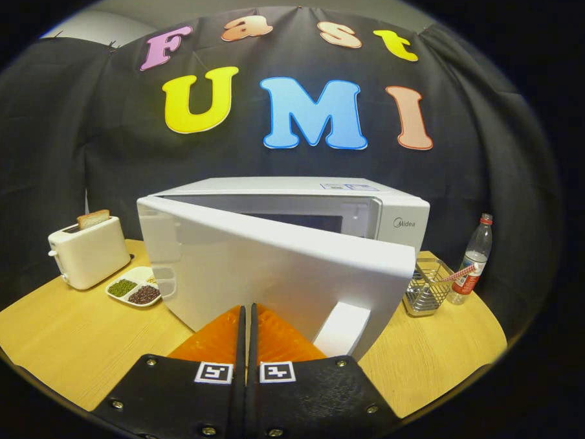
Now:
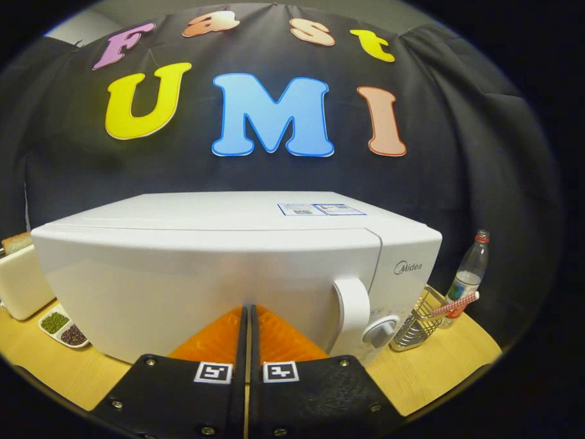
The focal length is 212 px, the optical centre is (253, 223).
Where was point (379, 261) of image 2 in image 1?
[381, 217]
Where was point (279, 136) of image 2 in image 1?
[320, 132]
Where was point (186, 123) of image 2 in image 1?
[240, 120]
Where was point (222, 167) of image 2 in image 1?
[273, 157]
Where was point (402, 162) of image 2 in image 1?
[429, 155]
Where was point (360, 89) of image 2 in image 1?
[388, 89]
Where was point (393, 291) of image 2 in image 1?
[393, 239]
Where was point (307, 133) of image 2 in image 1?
[344, 129]
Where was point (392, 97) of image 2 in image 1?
[418, 95]
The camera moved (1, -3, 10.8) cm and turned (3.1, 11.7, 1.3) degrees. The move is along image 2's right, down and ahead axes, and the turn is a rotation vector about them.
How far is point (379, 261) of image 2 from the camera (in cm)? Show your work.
In image 1: (381, 217)
Lens distortion: too large to triangulate
Depth ≈ 12.4 cm
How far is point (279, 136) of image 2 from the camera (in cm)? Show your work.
In image 1: (320, 132)
Lens distortion: too large to triangulate
Depth ≈ 52.8 cm
